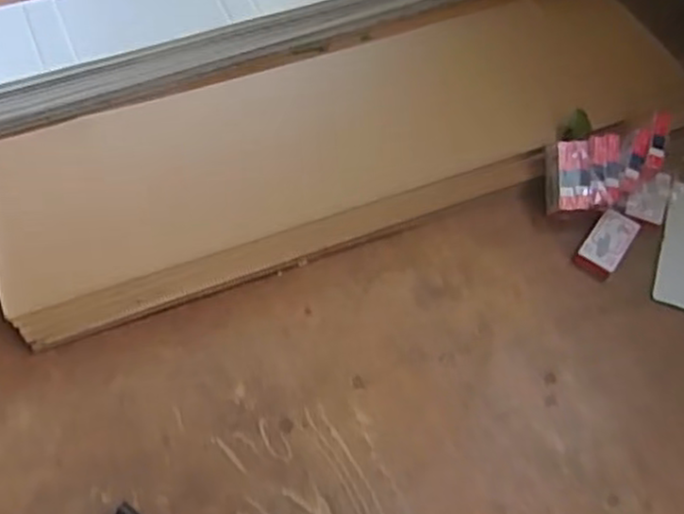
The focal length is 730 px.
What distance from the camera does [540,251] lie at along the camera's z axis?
0.705m

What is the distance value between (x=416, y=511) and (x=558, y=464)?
123 mm

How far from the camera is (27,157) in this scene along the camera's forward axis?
2.375 feet

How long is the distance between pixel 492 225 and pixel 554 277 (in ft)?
0.257

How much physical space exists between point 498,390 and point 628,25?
506 mm

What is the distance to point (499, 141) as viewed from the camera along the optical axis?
2.442 feet

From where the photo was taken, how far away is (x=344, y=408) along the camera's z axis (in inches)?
24.29

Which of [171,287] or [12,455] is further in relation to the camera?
[171,287]

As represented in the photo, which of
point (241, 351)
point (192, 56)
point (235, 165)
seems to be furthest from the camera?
point (192, 56)

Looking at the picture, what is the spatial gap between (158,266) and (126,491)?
0.192 meters

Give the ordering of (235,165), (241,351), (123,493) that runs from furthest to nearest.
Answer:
(235,165), (241,351), (123,493)

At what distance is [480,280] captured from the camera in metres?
0.685

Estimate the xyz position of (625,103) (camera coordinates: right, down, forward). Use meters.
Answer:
(0.309, -0.167, 0.792)

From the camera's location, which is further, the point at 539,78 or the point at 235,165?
the point at 539,78

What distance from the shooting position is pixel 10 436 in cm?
59.9

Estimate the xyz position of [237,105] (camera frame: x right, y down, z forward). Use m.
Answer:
(-0.106, -0.153, 0.745)

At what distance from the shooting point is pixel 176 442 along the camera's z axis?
0.601 meters

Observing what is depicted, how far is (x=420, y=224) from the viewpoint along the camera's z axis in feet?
2.331

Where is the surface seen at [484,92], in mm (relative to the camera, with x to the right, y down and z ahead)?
(151, -174, 776)

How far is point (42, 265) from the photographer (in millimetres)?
650

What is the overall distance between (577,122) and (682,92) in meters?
0.157

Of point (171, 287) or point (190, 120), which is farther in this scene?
point (190, 120)

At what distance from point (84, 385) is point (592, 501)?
434 mm
